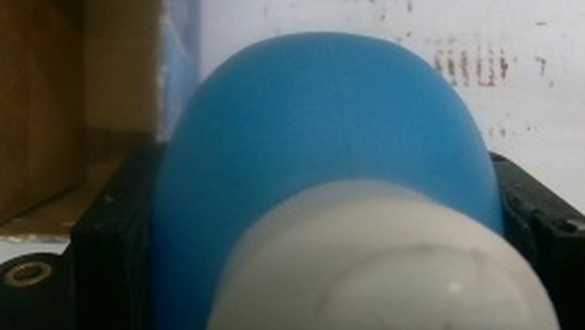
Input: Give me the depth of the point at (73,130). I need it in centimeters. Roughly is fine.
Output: ~36 cm
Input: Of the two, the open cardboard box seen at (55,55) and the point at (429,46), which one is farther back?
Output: the point at (429,46)
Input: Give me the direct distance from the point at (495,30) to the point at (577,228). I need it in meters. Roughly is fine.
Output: ~0.38 m
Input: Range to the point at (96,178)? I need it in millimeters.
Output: ~393 mm
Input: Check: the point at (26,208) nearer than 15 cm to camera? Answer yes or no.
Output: no
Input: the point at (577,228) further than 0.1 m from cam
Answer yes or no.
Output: no
